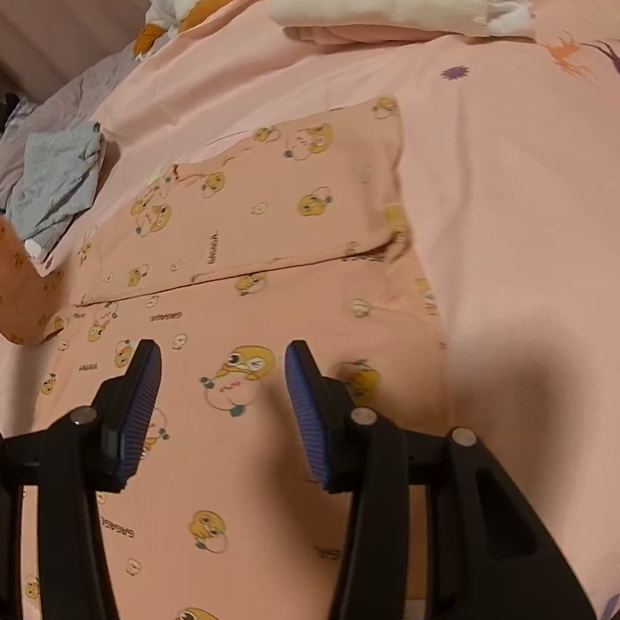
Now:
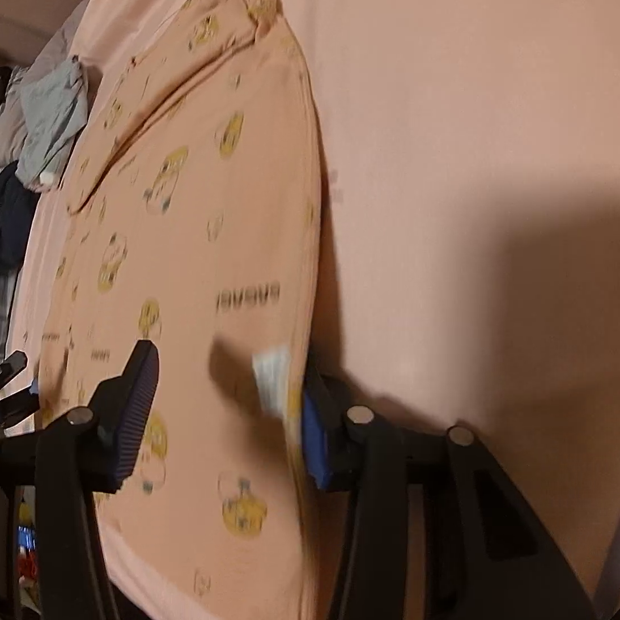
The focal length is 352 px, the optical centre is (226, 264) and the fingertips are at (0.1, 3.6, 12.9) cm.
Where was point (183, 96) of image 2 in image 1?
[265, 271]
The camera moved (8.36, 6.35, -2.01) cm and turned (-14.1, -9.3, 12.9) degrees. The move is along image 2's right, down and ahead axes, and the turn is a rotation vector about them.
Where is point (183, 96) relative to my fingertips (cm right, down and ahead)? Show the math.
Same point in image 1: (265, 271)
Lens distortion: significant, but it mostly cancels in the depth
Without the rotation = (265, 271) rotated by (14.1, 9.3, -12.9) degrees = (317, 166)
Shift in x = 317 − 183 = 134 px
Pixels from centre = 317 − 226 = 91 px
Depth = (focal length × move right − pixels from centre × move ahead) ÷ shift = (352 × 8.36 − 91 × (-2.01)) ÷ 134 = (2942.72 − (-182.91)) ÷ 134 = 3125.63 ÷ 134 = 23.3 cm
Right of the camera ≈ -3.1 cm
Down from the camera ≈ -12.2 cm
Offset = (right, down, depth) − fingertips = (-3.1, -12.2, 23.3) − (0.1, 3.6, 12.9) = (-3.2, -15.8, 10.4) cm
Between the fingers? no
